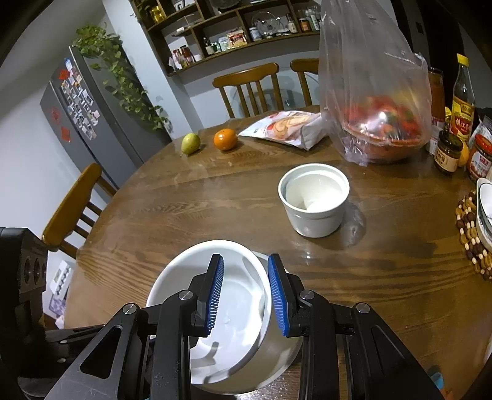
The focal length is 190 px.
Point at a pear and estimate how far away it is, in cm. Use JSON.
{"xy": [190, 142], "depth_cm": 50.0}
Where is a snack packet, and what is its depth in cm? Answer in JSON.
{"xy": [288, 127], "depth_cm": 34.6}
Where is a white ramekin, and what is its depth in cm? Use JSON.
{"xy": [313, 200], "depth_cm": 25.0}
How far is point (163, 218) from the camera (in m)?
0.364
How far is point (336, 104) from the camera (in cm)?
25.4
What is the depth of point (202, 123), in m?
1.473
